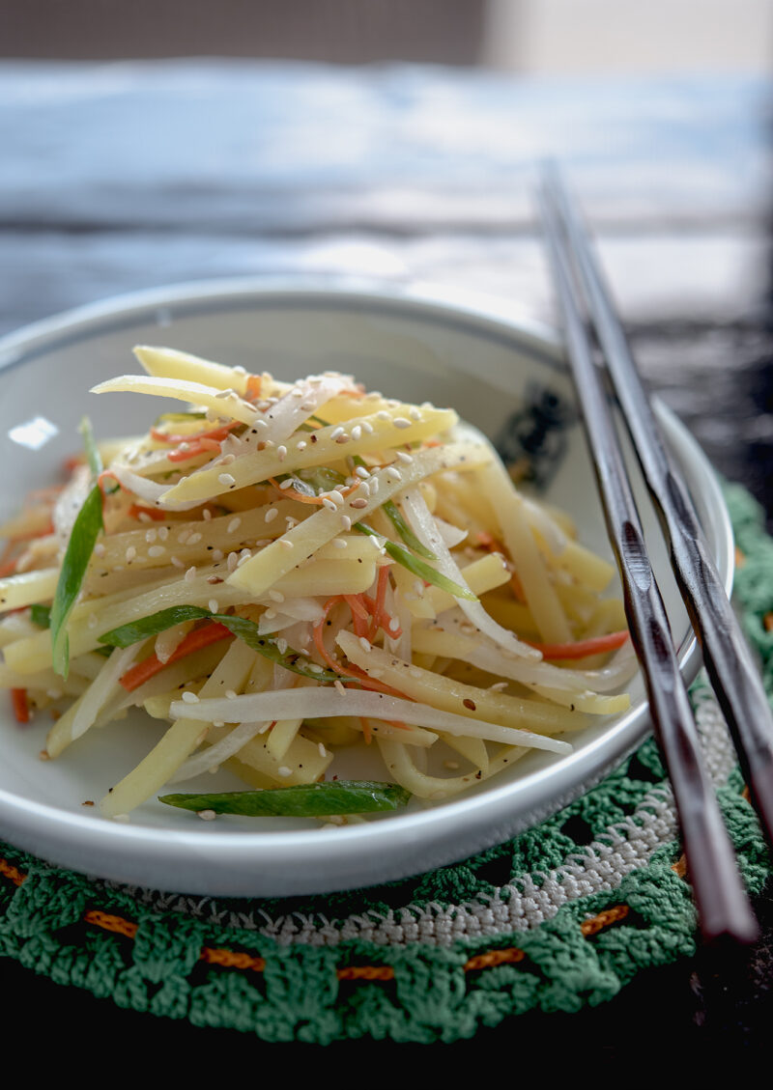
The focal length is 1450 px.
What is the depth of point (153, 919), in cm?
25.8
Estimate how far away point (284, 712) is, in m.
0.281
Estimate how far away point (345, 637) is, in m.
0.284
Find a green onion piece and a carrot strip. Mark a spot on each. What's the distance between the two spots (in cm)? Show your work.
Green onion piece: pixel (299, 799), depth ≈ 27.1 cm
Carrot strip: pixel (177, 654), depth ≈ 29.5 cm
Gap in the image plane ≈ 3.7 cm
Depth gap = 29.5 − 27.1 = 2.4 cm
Straight-line distance = √(gap in the image plane² + depth gap²) = √(3.7² + 2.4²) = 4.4 cm
